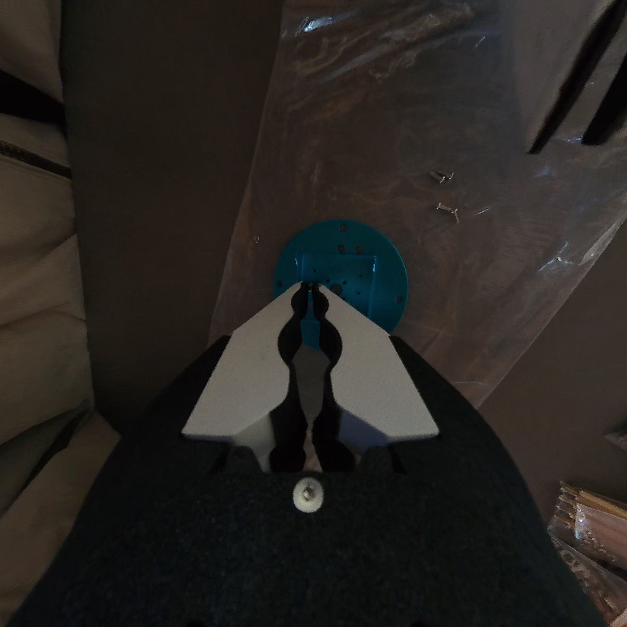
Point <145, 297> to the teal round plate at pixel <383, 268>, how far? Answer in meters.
0.185 m.
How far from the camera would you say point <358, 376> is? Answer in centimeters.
8.0 cm.
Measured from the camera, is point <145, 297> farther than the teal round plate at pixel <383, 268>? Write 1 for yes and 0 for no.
1
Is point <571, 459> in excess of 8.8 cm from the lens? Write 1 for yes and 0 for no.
1
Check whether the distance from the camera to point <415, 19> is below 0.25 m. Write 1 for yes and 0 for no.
1
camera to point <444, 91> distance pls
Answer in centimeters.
11.9 cm.
